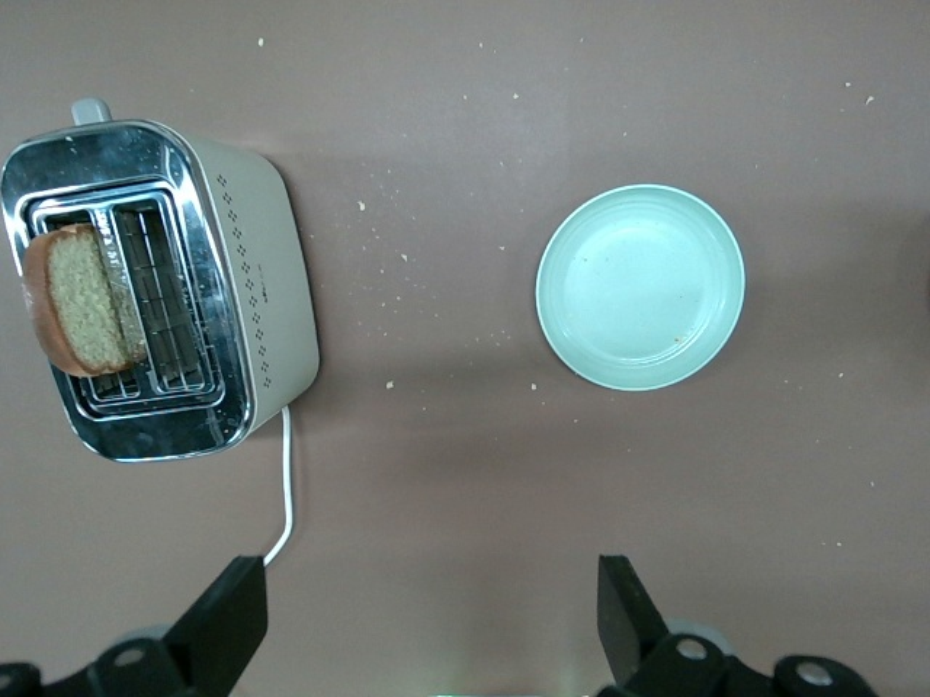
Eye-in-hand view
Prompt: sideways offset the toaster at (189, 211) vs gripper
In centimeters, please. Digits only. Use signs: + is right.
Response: -19

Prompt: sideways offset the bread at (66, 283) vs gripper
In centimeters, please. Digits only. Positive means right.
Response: -26

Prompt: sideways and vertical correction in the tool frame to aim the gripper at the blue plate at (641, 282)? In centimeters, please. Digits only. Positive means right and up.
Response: (+18, +10)

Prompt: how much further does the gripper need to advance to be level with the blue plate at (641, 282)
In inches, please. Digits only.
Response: 16

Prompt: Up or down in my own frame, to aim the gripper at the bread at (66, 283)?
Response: up

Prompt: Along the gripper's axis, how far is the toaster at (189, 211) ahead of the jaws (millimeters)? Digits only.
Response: 239

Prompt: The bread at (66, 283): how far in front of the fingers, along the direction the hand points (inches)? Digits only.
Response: 9

